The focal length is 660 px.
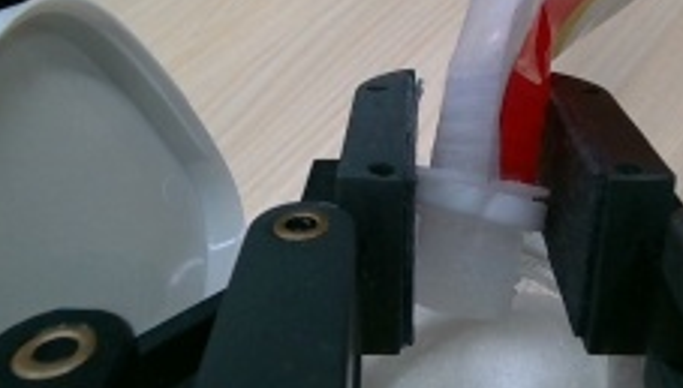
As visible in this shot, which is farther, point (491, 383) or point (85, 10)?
point (491, 383)

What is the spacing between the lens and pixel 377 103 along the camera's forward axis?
10.0cm

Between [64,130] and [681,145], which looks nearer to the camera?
[64,130]

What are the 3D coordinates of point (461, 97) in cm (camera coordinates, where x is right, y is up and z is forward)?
(1.8, 1.4, 9.4)

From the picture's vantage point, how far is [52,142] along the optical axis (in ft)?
0.384

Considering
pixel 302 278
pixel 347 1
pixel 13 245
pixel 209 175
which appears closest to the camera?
pixel 302 278

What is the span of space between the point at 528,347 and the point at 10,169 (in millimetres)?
126

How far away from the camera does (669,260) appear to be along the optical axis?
0.073 m

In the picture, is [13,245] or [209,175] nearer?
[13,245]

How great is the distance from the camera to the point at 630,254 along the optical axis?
79 mm

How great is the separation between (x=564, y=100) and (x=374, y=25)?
28.5 centimetres

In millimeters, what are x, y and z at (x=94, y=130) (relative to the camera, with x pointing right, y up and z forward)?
(-45, 12, 127)

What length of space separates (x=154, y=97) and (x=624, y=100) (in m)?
0.223

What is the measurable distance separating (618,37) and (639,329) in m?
0.264

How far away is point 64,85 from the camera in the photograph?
0.120 meters

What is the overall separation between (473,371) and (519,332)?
0.051ft

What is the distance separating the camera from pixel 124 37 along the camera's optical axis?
0.403 ft

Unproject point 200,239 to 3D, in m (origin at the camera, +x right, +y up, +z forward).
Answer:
(-0.031, -0.010, 0.153)

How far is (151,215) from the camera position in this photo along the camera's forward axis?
0.140 metres

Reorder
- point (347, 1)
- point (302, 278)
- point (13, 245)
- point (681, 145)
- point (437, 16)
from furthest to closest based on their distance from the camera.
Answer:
1. point (347, 1)
2. point (437, 16)
3. point (681, 145)
4. point (13, 245)
5. point (302, 278)

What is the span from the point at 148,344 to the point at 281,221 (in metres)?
0.019

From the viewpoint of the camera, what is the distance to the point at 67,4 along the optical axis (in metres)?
0.110

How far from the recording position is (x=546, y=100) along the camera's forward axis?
99 mm
